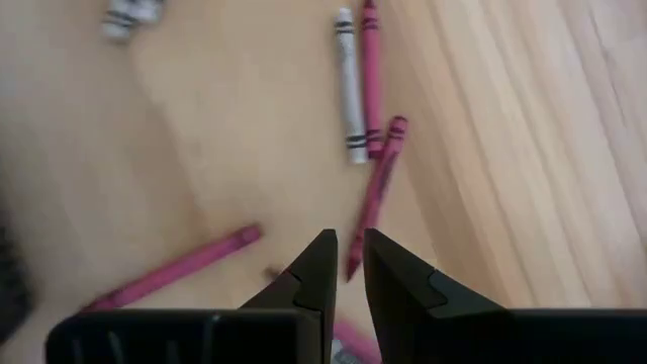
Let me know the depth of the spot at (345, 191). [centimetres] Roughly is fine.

17 cm

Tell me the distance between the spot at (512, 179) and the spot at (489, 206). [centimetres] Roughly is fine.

2 cm

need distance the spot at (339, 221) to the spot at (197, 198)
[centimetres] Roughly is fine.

7 cm

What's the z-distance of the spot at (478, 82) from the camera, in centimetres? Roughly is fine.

20 cm

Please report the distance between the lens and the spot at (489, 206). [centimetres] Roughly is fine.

19 cm

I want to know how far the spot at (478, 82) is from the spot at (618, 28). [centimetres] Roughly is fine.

12 cm

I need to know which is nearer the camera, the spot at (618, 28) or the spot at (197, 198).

The spot at (197, 198)

